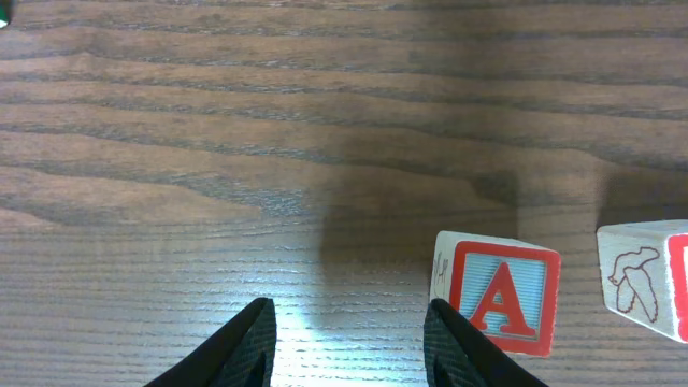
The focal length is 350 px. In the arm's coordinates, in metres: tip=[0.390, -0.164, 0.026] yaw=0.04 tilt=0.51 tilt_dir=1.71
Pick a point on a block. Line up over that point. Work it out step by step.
Block: at (641, 247)
Going straight down, the gripper lands at: (349, 288)
Gap right in the image ≈ 0.089 m
Gap up in the image ≈ 0.018 m
Image right, in the arm's axes = (cos(yaw), sin(yaw)) = (cos(0.04), sin(0.04)) = (0.999, 0.040)
Image up, in the arm's axes = (-sin(yaw), cos(yaw)) = (-0.040, 0.999)
Move = gap right × image right + gap up × image up = 0.089 × (0.999, 0.040) + 0.018 × (-0.040, 0.999) = (0.088, 0.022) m
New position = tip + move = (0.390, -0.164) + (0.088, 0.022) = (0.478, -0.142) m
Distance to move = √(0.088² + 0.022²) = 0.091 m
Already lined up (within 0.02 m)? 0.091 ≥ 0.02, so no
